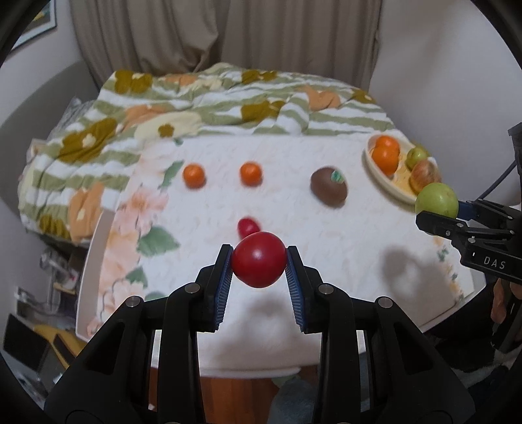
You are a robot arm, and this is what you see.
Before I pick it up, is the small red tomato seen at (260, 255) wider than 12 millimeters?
yes
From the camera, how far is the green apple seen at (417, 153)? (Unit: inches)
13.0 inches
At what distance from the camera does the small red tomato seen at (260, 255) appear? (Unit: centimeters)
10.3 centimeters
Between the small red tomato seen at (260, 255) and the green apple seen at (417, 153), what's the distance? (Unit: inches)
16.9 inches
